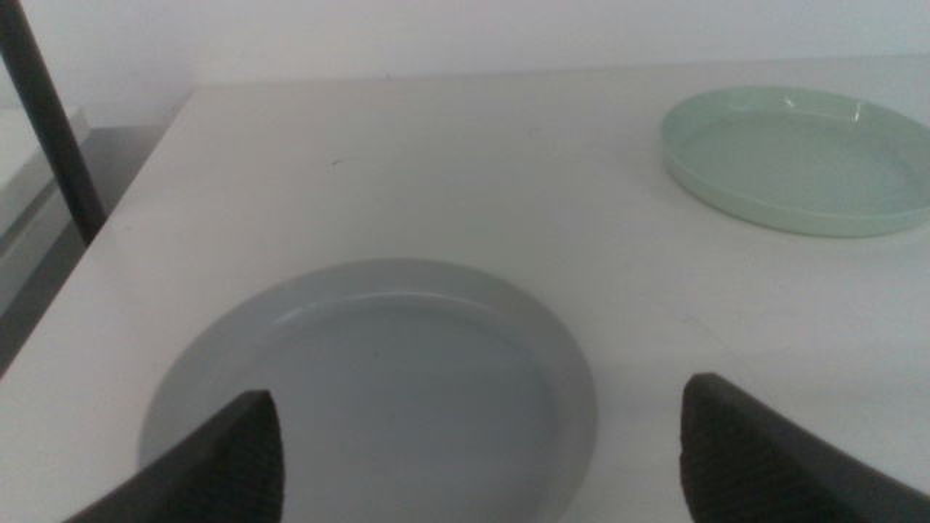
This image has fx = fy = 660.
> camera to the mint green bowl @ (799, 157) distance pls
I'd say 47.6 centimetres.
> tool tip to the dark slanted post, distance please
It measures 39.0 centimetres.
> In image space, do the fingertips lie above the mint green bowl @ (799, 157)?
No.
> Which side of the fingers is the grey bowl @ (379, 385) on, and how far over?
Just about 4.2 centimetres to the left.
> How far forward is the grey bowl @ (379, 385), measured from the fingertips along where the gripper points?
Around 16.1 centimetres to go.
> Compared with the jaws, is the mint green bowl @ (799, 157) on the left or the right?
The answer is right.
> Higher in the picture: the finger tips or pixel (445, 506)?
In the picture, the finger tips appear higher than pixel (445, 506).
